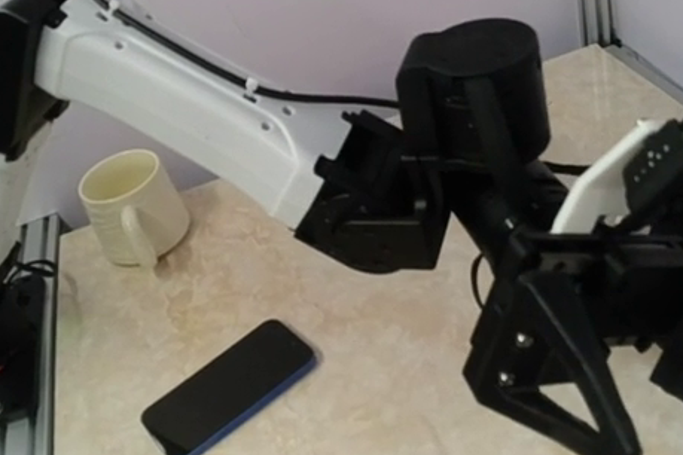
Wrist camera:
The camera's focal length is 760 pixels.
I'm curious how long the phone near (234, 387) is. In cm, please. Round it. 14cm
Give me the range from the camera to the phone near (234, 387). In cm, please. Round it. 60cm
